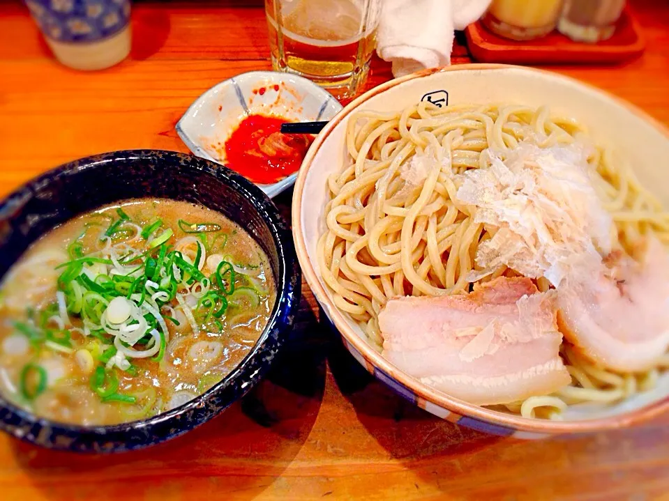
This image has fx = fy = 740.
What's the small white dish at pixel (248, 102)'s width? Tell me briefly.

Around 0.097 metres across.

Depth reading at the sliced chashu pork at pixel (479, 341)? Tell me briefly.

Somewhere near 0.338 metres.

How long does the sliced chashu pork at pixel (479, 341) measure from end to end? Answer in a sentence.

It's about 0.081 metres long.

